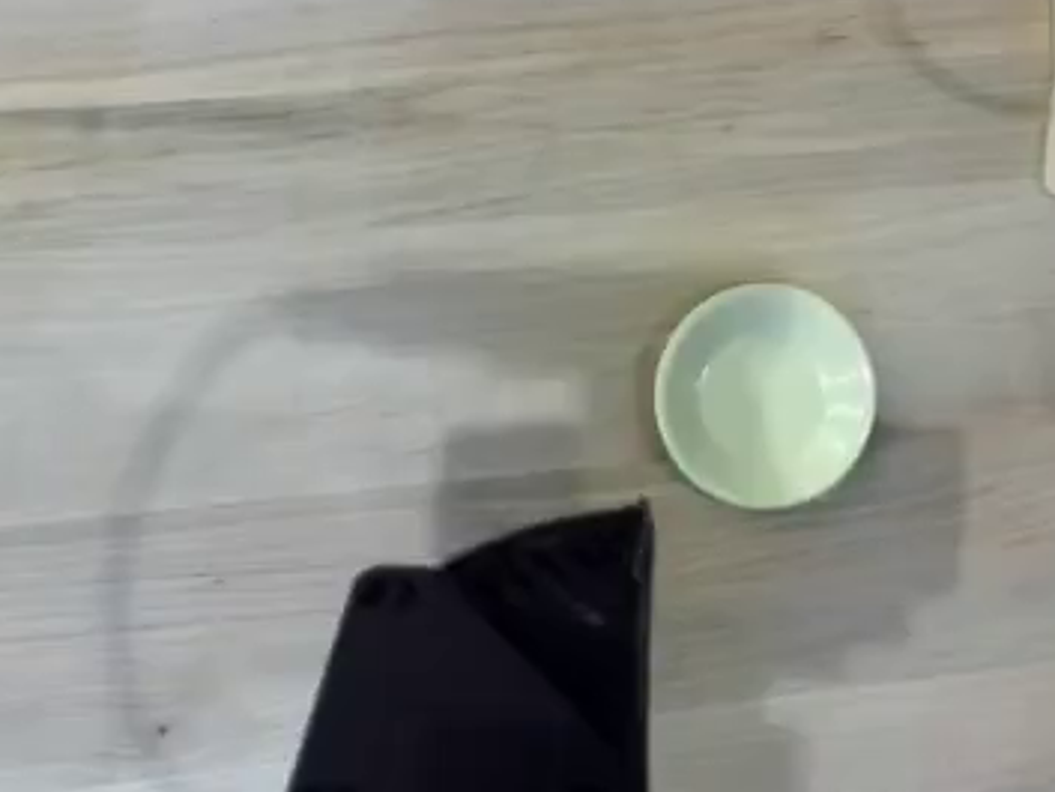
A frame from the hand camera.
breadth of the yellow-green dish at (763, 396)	8 centimetres.
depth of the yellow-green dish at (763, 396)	39 centimetres.
